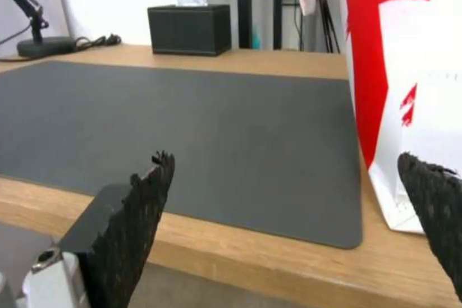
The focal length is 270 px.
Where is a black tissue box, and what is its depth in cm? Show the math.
Location: (181, 30)
Edge pixels: (150, 31), (230, 30)
Span in the image = sqrt((230 - 150)^2 + (31 - 30)^2) = 80 px
Physical span: about 22.7 cm
Distance = focal length * physical span / span in the image = 270 * 22.7 / 80 = 76.6 cm
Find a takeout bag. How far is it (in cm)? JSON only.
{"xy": [439, 32], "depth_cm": 19.7}
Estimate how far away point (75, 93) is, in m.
0.528
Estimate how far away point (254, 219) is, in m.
0.258
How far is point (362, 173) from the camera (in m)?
0.311
